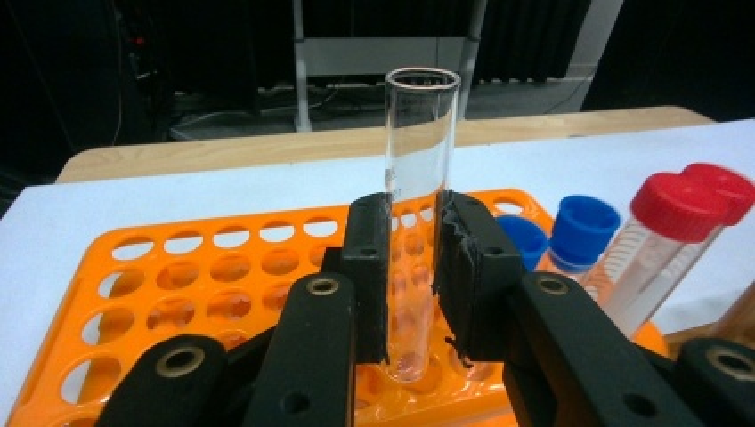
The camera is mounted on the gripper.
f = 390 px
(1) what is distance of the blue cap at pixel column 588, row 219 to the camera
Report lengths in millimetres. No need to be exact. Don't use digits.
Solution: one hundred nine millimetres
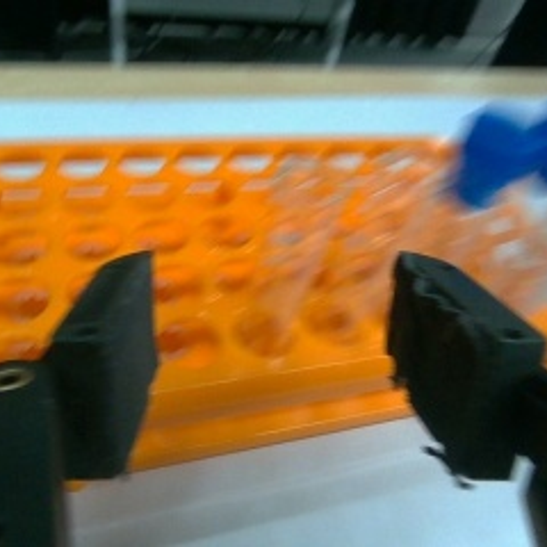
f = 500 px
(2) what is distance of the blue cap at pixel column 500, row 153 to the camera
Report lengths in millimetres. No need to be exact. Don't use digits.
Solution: one hundred two millimetres
